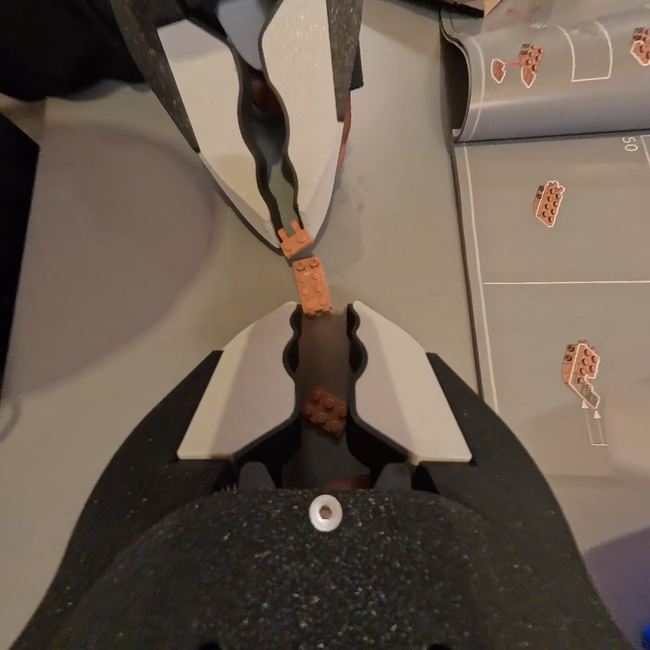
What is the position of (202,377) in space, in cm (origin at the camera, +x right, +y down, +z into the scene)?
(-3.7, 1.6, 8.3)

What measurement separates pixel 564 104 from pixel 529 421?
0.166m

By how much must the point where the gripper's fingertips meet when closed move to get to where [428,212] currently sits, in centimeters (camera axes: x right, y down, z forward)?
(6.3, -5.9, 2.1)

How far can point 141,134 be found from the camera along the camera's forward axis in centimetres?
19.9

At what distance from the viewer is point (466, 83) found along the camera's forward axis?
7.28 inches

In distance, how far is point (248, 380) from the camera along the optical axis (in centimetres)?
8.3

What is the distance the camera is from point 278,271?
16.4cm

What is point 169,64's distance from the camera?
0.109 meters

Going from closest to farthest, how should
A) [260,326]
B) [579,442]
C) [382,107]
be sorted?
1. [260,326]
2. [579,442]
3. [382,107]

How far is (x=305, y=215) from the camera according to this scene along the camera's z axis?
0.136m

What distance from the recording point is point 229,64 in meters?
0.108

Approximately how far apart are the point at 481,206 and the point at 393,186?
5.2 centimetres

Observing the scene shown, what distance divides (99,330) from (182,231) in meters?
0.079

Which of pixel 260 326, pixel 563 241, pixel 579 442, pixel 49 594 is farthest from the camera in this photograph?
pixel 563 241

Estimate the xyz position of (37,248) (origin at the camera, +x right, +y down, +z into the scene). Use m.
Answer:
(-0.192, -0.051, 0.182)

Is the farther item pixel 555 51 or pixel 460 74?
pixel 460 74

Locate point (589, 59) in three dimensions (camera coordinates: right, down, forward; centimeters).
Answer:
(13.3, -13.4, 13.7)

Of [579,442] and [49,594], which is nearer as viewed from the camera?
[49,594]

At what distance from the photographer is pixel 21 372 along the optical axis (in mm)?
161

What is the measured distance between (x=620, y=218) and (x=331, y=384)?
183 mm

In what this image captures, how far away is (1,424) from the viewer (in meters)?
0.154

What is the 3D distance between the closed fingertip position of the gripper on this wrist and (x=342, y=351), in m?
0.027

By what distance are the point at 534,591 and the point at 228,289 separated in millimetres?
164

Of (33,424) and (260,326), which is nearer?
(260,326)

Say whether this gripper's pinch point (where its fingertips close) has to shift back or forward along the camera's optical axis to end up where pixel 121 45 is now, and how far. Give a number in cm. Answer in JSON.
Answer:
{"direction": "forward", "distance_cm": 3.8}

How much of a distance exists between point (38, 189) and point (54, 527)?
21.8 centimetres

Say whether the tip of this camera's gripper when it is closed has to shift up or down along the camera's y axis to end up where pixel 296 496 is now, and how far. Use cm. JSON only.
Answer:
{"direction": "down", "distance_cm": 4.2}
